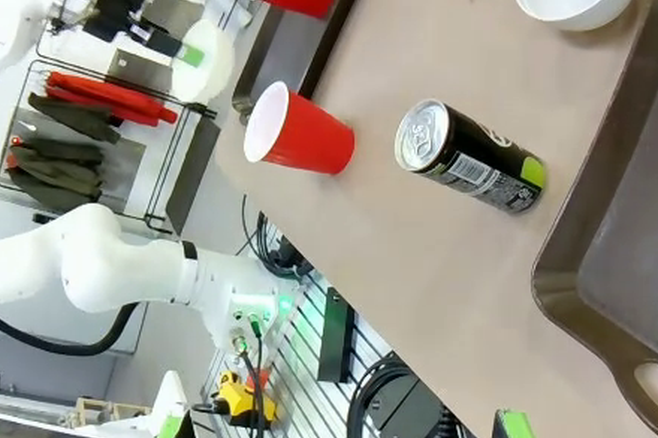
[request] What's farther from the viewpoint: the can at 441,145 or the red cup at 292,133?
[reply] That would be the red cup.
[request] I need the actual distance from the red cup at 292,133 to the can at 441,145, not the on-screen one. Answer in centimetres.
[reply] Just about 26.5 centimetres.
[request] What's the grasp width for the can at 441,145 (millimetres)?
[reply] I'd estimate 48 millimetres.
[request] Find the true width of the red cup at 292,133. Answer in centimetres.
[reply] 7.5 centimetres, roughly.
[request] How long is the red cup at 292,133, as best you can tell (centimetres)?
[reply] About 12.2 centimetres, I think.
